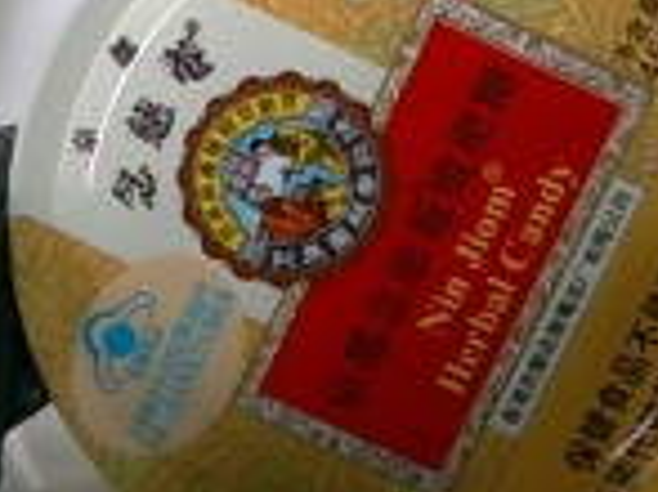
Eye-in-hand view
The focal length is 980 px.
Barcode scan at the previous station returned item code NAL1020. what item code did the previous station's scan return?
NAL1020

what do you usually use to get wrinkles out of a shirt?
An iron or a steamer

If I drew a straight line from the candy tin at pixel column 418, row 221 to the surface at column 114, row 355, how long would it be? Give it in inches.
1 inch

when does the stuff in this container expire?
I can't tell, no expiry date is readable in this photo.

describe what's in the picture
A blurry, tilted close-up of a gold and pale Nin Jiom Herbal Candy tin with a red label, a round scalloped emblem and Chinese text.

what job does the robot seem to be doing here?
It may be inspecting or getting ready to pick up a candy tin, but no grasp is visible so the task isn't certain.

